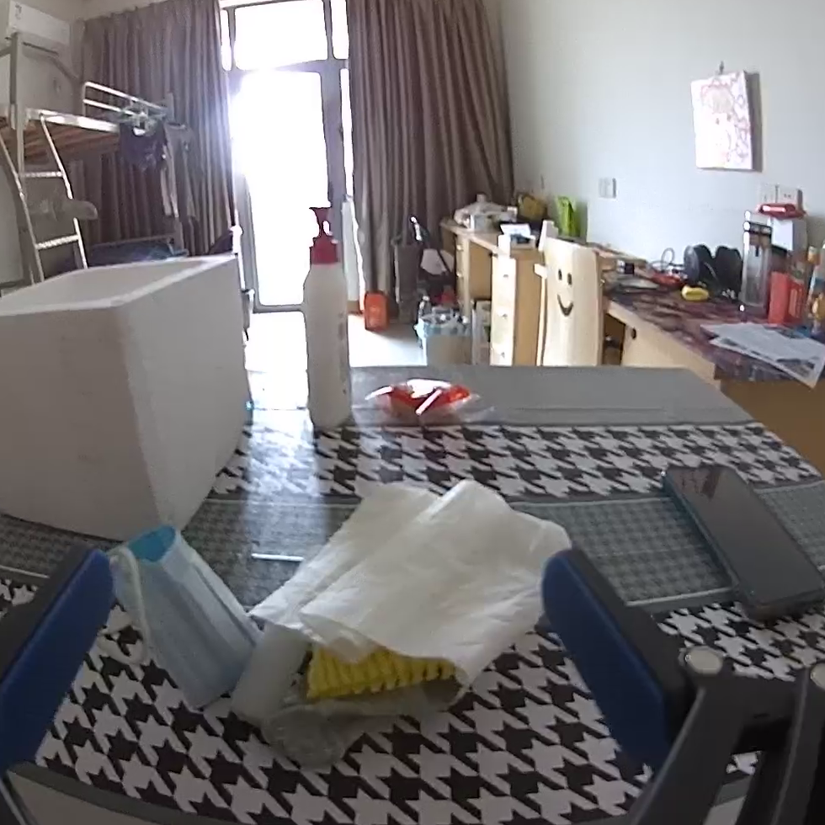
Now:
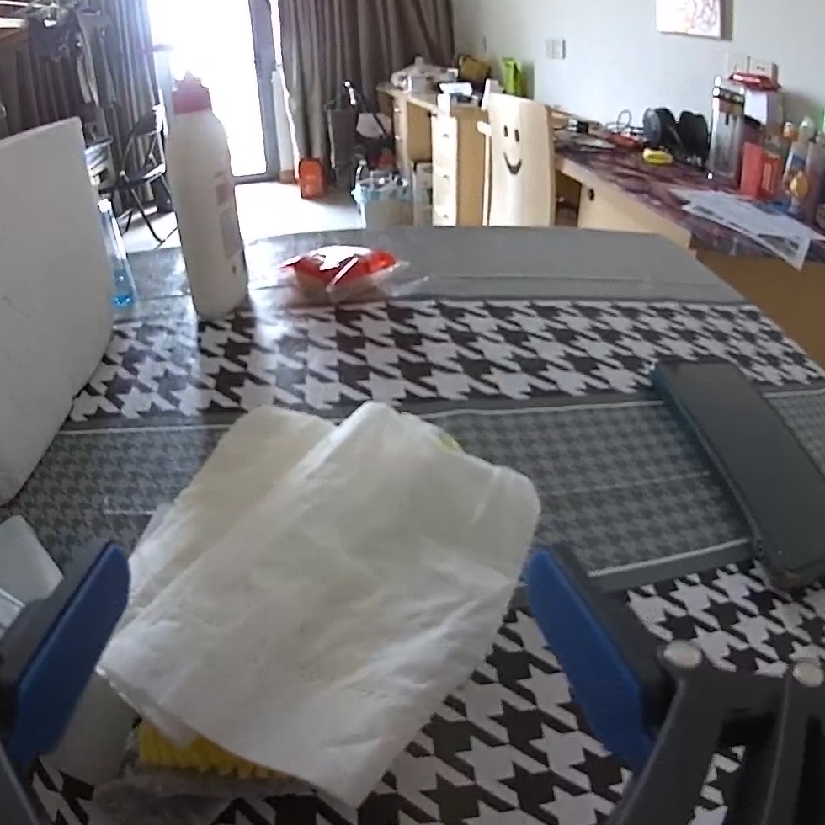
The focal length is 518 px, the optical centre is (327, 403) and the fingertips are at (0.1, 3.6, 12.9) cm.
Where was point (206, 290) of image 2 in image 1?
[323, 407]
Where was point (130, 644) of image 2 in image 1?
[325, 602]
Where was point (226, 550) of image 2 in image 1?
[383, 554]
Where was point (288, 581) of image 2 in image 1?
[425, 569]
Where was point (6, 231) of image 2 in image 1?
[189, 339]
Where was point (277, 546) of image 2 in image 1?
[417, 551]
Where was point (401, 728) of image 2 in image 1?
[494, 641]
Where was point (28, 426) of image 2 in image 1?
[191, 489]
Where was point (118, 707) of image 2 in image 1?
[290, 658]
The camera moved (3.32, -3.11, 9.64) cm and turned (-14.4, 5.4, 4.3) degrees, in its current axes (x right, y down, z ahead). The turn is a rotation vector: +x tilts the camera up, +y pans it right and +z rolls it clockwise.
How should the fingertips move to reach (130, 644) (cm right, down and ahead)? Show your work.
In image 1: (325, 602)
Lens distortion: too large to triangulate
Depth by eye ≈ 11.2 cm
Right of the camera ≈ -4.9 cm
Down from the camera ≈ 6.0 cm
Offset = (right, down, depth) - fingertips = (-4.9, 6.0, 11.2) - (0.1, 3.6, 12.9) = (-5.0, 2.4, -1.7) cm
Would closing now pinch that exact spot? no
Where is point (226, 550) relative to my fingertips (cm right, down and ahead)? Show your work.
In image 1: (383, 554)
Lens distortion: small
Without the rotation = (383, 554) rotated by (14.4, -5.4, -4.3) degrees = (338, 417)
Disparity in y = 417 - 550 = -133 px
Pixels from centre = 417 - 403 = 14 px
Depth = (focal length · move down - pixels from centre · move ahead) / disparity = (518 · (-3.11) - 14 · 9.64) / (-133) = (-1610.98 - 134.96) / (-133) = -1745.94 / (-133) = 13.1 cm
Right of the camera ≈ -2.7 cm
Down from the camera ≈ 3.9 cm
Offset = (right, down, depth) - fingertips = (-2.7, 3.9, 13.1) - (0.1, 3.6, 12.9) = (-2.8, 0.3, 0.2) cm
Would closing now pinch that exact spot? maybe
